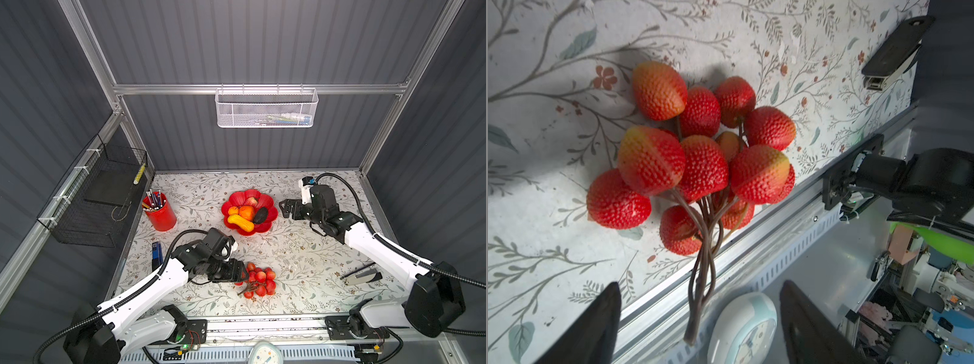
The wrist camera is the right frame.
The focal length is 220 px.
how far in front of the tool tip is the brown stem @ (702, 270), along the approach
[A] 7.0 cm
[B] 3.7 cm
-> B
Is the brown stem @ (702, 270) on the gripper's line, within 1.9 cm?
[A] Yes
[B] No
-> B
